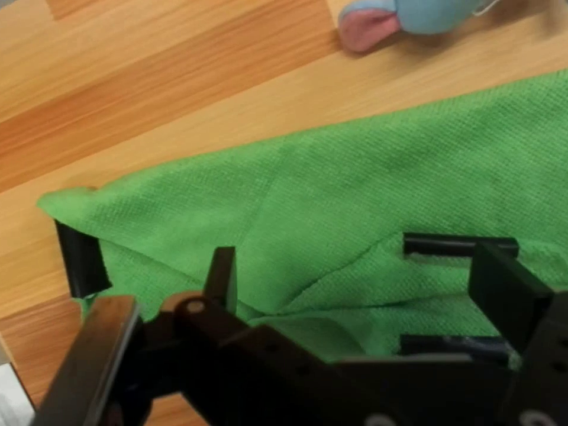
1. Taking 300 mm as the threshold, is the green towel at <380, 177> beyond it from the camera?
no
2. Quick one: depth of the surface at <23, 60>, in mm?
I'd estimate 227 mm.
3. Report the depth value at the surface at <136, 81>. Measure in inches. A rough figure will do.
Estimated at 9 in.
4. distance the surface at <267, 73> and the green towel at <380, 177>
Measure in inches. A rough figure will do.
approx 3 in
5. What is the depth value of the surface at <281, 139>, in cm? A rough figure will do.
21 cm from the camera.
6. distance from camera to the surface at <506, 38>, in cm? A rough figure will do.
Looks like 21 cm.
